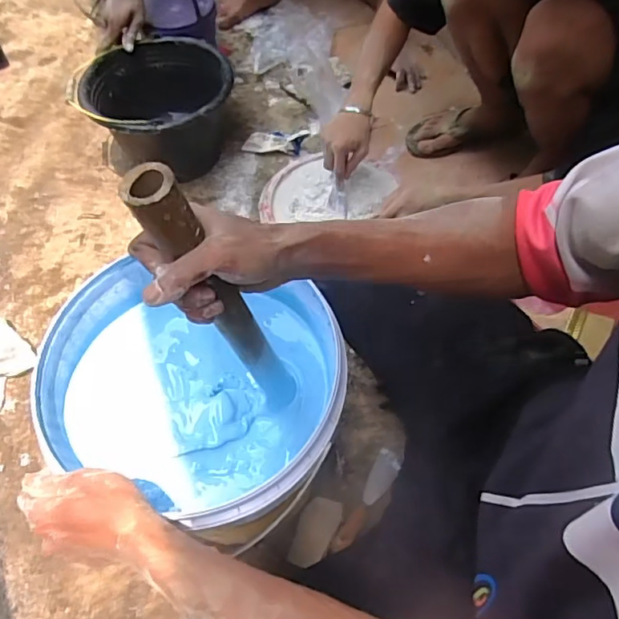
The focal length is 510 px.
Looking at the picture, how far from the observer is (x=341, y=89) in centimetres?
125.3

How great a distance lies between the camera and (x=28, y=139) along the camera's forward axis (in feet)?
4.054

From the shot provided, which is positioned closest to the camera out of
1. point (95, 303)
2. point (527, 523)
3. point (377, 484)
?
point (527, 523)

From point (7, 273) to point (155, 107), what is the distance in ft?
1.570

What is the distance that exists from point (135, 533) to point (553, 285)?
1.334 ft

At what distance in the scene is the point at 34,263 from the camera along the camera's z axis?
1.041 m

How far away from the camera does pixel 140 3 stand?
1.075m

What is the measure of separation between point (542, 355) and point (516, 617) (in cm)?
27.5

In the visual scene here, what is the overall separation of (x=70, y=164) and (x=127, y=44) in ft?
0.966

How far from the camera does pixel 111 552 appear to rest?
408 millimetres

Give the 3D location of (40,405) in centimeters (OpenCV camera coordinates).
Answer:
(-27.1, 9.7, 51.9)

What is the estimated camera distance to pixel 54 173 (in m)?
1.162

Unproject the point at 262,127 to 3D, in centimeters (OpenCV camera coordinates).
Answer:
(-11.2, -43.5, 122.7)

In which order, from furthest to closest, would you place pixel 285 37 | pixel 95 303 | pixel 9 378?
pixel 285 37 → pixel 9 378 → pixel 95 303

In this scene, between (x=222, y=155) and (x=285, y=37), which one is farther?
(x=285, y=37)

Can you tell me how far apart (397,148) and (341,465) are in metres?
0.759

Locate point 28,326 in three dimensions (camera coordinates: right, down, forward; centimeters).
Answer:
(-52.4, 3.2, 95.9)

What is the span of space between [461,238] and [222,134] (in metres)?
0.914

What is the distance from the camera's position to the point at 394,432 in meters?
0.842

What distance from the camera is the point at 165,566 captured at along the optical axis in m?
0.375

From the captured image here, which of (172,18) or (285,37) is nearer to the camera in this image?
(172,18)

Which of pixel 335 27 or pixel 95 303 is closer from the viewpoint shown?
pixel 95 303

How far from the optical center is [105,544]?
1.337 feet
